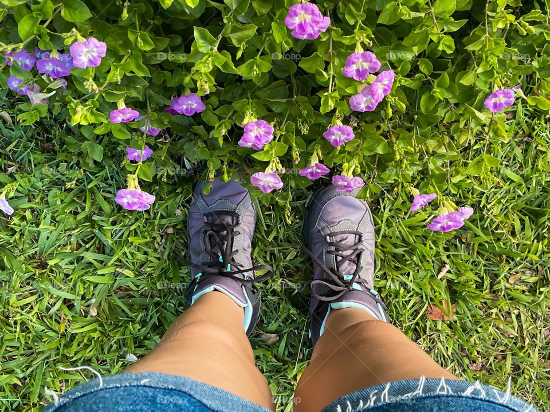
true distance the shoe tongue at (219, 232) to the gray and purple shoe at (340, 257) - 18 cm
the gray and purple shoe at (340, 257) distance to camera - 92 cm
true width of the gray and purple shoe at (340, 257) - 9 cm
grip width for the left hiking shoe at (223, 248) - 9 cm
